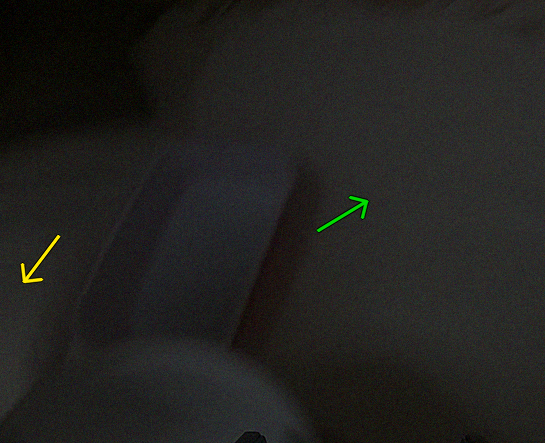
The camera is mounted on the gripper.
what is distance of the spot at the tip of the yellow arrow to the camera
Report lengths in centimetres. 39.4 cm
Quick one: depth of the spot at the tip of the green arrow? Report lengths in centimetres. 37.4 cm
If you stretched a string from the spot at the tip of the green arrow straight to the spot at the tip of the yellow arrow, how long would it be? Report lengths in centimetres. 27.1 cm
